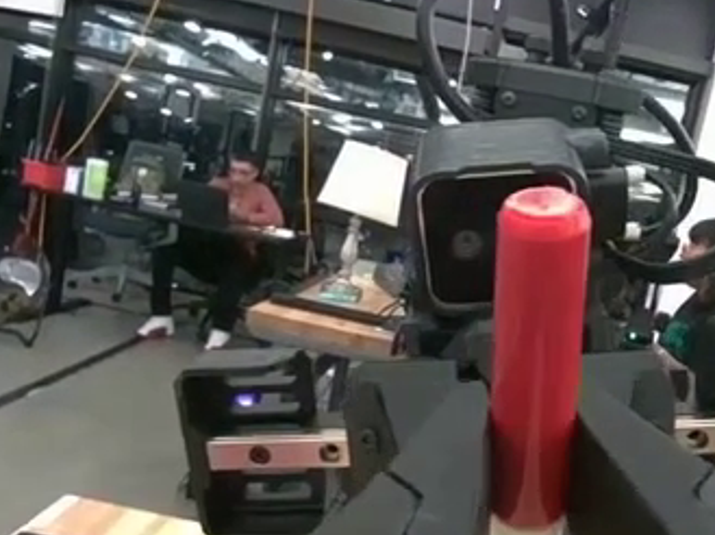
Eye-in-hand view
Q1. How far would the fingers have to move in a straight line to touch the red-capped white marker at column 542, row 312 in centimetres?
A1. 3.3 cm.

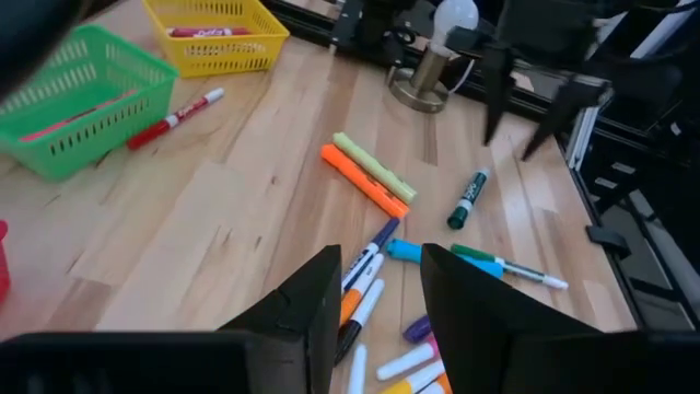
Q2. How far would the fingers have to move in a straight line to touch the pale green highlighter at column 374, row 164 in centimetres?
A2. 29.9 cm.

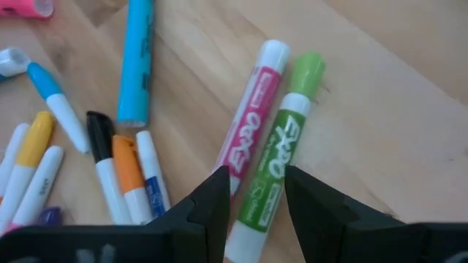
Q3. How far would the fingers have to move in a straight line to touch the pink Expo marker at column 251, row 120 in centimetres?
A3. 3.3 cm.

